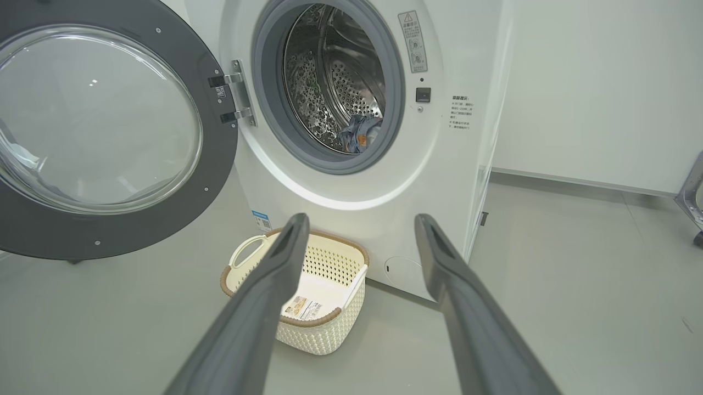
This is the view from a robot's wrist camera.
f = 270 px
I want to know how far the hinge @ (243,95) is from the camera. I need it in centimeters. Its depth is about 56.6 cm.
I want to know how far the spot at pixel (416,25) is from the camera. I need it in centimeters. Its depth is about 36.5 cm.
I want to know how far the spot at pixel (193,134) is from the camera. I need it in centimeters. Its depth is about 51.6 cm.
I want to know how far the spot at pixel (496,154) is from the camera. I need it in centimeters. Its depth is about 98.0 cm.
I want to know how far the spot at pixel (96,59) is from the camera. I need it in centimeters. Its depth is about 38.9 cm.
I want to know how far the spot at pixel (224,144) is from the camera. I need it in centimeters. Its depth is about 57.5 cm.
